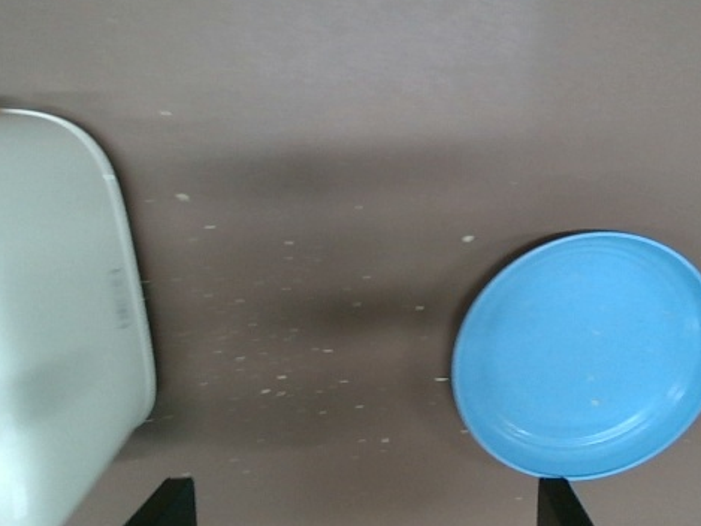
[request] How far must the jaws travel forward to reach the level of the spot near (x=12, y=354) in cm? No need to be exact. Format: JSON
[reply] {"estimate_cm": 10}
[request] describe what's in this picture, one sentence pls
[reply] A round blue plate and a smooth white object with rounded corners sit on a brownish surface scattered with small pale specks, with two dark gripper tips at the bottom edge.
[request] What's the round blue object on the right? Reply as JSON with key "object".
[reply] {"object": "plate"}
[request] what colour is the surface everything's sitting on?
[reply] greyish brown
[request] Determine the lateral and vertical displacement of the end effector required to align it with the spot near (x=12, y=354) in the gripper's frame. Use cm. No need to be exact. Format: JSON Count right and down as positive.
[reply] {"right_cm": -17, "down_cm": -2}
